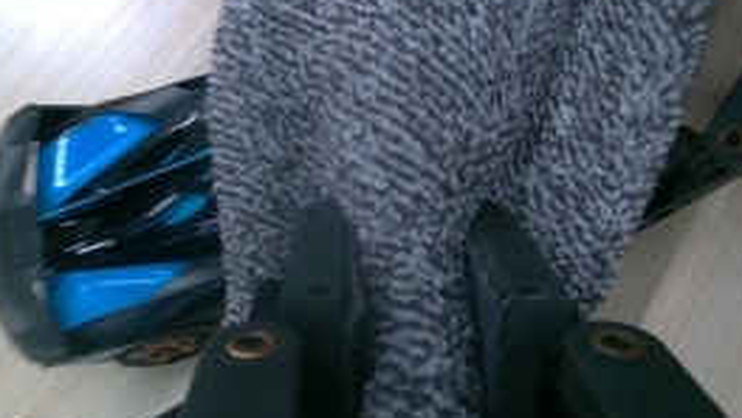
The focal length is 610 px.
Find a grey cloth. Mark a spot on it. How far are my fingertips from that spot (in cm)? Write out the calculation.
Where the fingertips would meet: pixel (394, 250), depth ≈ 11.4 cm
Grey cloth: pixel (478, 83), depth ≈ 9.2 cm
Forward = object depth - fingertip depth = 9.2 - 11.4 = -2.2 cm
Right of the fingertips ≈ 1.1 cm
Down from the fingertips ≈ -2.6 cm
Distance = √(forward² + right² + down²) = √((-2.2)² + 1.1² + (-2.6)²) = 3.6 cm
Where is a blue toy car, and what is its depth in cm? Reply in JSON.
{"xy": [94, 233], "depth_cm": 14.6}
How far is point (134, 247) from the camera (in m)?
0.143
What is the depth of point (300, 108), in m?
0.103
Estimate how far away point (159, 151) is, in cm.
15.0
